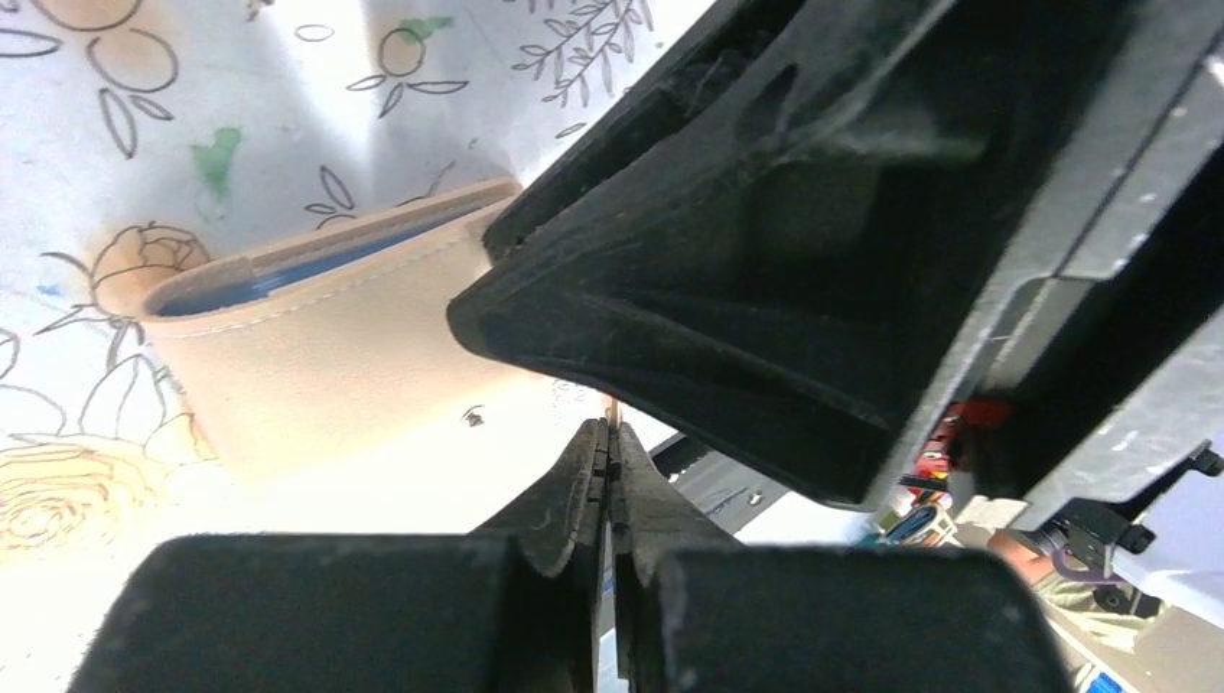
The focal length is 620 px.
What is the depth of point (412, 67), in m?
0.112
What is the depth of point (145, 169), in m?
0.097
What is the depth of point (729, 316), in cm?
9.0
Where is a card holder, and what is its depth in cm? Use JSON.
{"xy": [316, 360], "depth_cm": 11.7}
